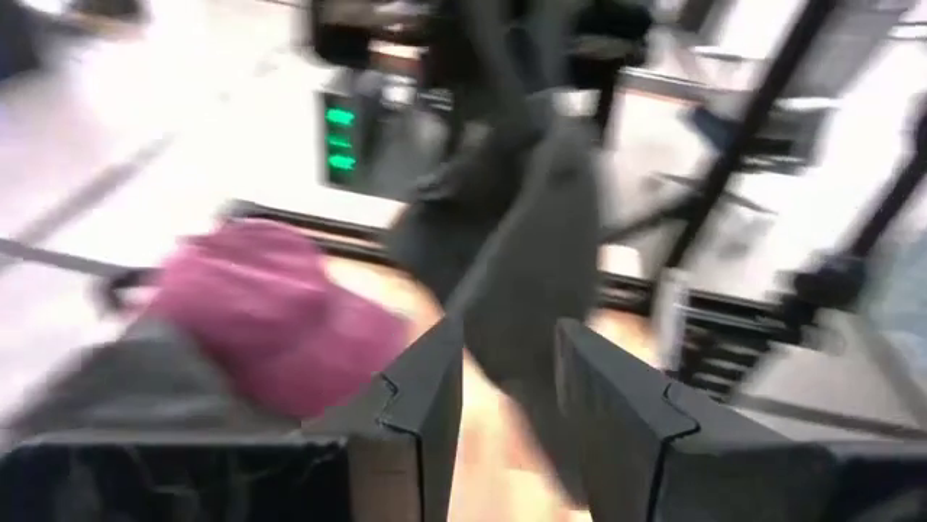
Distance from the claw tips to the hat is estimated at 12.7 inches.
